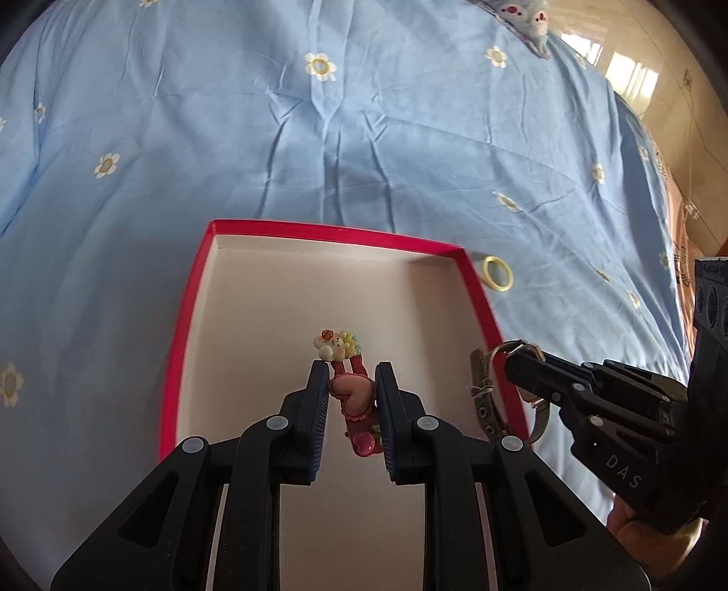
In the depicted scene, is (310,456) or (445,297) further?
(445,297)

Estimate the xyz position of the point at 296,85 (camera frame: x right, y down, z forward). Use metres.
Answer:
(-0.070, -0.274, 0.279)

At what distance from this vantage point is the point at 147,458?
112 millimetres

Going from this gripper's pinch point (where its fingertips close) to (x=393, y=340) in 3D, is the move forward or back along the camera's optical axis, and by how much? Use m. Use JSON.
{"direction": "forward", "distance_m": 0.063}

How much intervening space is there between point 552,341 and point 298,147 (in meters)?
0.36

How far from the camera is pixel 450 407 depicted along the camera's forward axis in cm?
17.1

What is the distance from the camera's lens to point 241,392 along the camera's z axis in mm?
149

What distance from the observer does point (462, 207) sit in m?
0.30

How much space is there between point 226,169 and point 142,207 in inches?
4.36

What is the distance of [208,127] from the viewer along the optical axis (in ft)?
0.92

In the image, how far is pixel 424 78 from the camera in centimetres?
31.7

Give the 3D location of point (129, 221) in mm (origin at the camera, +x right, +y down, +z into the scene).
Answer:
(-231, -81, 217)

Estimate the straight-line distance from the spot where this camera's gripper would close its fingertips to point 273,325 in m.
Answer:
0.07

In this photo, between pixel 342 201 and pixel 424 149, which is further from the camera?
pixel 424 149

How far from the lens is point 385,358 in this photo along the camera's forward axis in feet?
0.60

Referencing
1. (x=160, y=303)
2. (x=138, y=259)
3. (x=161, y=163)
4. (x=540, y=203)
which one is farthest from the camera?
(x=540, y=203)

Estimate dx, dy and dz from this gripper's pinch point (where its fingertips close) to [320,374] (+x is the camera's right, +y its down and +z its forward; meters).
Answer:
(-0.012, -0.005, -0.021)

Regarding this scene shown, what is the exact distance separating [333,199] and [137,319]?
8.94 inches

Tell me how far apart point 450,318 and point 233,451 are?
0.18 metres

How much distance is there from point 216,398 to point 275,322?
0.207 ft

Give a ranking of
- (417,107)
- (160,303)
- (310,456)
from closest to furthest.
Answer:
1. (310,456)
2. (160,303)
3. (417,107)

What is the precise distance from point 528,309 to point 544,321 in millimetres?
23

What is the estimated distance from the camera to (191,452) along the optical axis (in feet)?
0.21

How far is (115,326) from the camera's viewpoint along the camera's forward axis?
154mm

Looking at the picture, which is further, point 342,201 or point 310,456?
point 342,201

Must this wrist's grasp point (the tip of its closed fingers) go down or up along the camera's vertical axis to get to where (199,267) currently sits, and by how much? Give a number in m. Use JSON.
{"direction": "up", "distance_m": 0.056}

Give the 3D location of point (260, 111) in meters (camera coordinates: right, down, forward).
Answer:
(-0.117, -0.242, 0.288)
